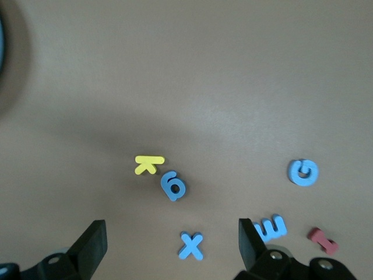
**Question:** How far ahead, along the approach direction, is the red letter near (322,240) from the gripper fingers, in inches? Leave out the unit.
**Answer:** 3.6

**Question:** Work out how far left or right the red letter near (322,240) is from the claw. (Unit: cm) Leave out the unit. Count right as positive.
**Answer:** 17.0

